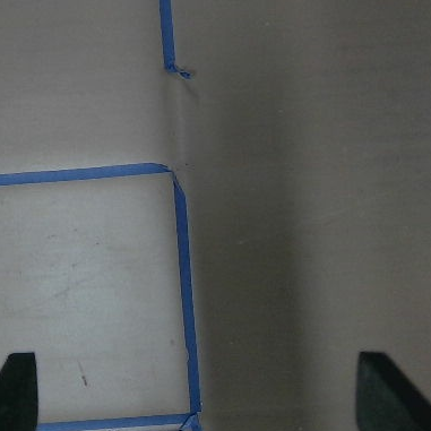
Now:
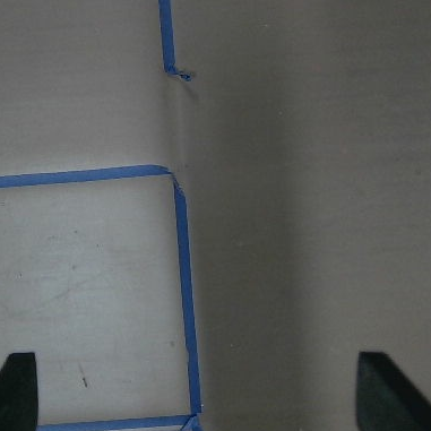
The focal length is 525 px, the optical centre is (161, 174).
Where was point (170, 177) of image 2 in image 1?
[170, 175]
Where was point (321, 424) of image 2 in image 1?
[321, 423]
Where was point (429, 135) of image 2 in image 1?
[429, 134]
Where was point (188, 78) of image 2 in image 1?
[188, 76]
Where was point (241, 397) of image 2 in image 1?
[241, 396]
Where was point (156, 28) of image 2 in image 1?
[156, 27]
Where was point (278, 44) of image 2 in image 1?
[278, 43]
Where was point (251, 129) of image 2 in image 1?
[251, 128]
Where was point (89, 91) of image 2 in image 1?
[89, 89]
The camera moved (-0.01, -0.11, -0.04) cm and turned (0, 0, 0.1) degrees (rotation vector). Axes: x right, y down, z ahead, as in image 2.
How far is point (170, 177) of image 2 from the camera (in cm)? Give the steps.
In image 1: (170, 175)
Lens distortion: small
Without the rotation = (170, 175) rotated by (0, 0, -0.1) degrees = (170, 175)
Disparity in y = 175 - 177 = -2 px, too small to triangulate
Depth by eye ≈ 46.9 cm
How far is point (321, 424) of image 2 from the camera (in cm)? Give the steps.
In image 1: (321, 423)
Lens distortion: small
Without the rotation = (321, 423) rotated by (0, 0, -0.1) degrees = (321, 423)
Disparity in y = 423 - 424 = -1 px, too small to triangulate
Depth by eye ≈ 49.6 cm
